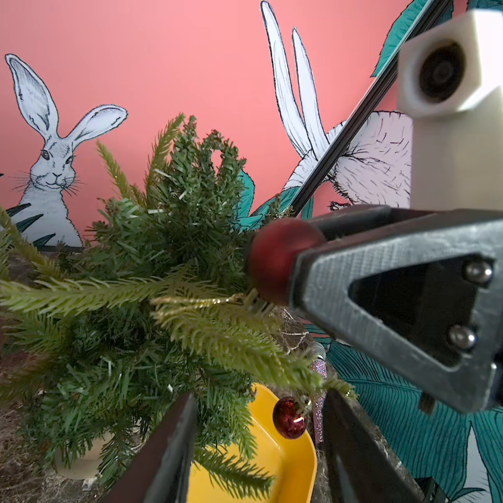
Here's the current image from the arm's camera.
How big is the sideways gap from the hand to the tree near column 131, row 261, and which way? Answer in inches. Tell me briefly.

Probably 3.3 inches to the left.

Would moving the gripper 7 inches in its pointing direction leave it still before the tree near column 131, row 261? True or false?

false

